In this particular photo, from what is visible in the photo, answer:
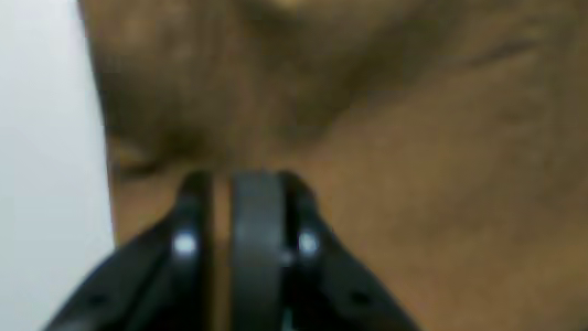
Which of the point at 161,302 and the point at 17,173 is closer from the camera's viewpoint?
the point at 161,302

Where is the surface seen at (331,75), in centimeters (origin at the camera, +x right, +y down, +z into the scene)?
(0.8, -1.9, 13.9)

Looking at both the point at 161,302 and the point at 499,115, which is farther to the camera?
the point at 499,115

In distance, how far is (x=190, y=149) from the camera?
0.133 meters

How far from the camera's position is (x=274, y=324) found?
96 millimetres

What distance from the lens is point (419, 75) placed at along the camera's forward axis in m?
0.146

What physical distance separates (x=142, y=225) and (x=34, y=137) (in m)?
0.031

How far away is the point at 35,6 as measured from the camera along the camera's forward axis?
0.440ft

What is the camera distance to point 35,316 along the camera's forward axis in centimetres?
12.7

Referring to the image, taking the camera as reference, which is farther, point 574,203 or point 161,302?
point 574,203

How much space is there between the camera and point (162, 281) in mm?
92

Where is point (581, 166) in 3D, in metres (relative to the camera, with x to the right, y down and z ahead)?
(0.067, 0.001, 0.149)

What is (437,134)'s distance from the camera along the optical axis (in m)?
0.145

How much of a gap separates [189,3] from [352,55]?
3.8 cm

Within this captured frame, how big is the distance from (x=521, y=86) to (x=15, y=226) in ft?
0.393

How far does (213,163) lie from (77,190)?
0.031 m

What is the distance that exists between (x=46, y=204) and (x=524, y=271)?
11.1 centimetres

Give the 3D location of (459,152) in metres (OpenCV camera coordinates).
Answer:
(0.038, -0.002, 0.144)

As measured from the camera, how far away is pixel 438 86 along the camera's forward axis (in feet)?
0.483

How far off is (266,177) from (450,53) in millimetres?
63

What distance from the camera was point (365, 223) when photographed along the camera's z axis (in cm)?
13.9
